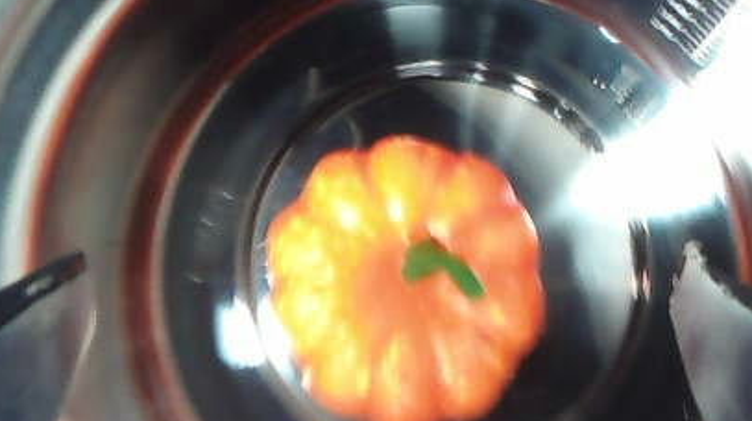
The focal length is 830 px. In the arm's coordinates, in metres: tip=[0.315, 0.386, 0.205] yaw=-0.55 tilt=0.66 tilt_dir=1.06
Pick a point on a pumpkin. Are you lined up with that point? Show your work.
Pumpkin: pixel (405, 283)
Where the gripper would land if lowered straight down: (389, 312)
Error right in the image ≈ 0.003 m
Error up in the image ≈ 0.008 m
Image right, in the arm's axes = (cos(yaw), sin(yaw)) = (cos(-0.55), sin(-0.55)) = (0.853, -0.523)
Image up, in the arm's axes = (-sin(yaw), cos(yaw)) = (0.523, 0.853)
Move = error right · image right + error up · image up = 0.003 · (0.853, -0.523) + 0.008 · (0.523, 0.853) = (0.007, 0.005) m
Goal = tip + move = (0.315, 0.386) + (0.007, 0.005) = (0.322, 0.391) m
Distance to move = √(0.007² + 0.005²) = 0.009 m
Lined up (within 0.02 m)? 0.009 < 0.02, so yes
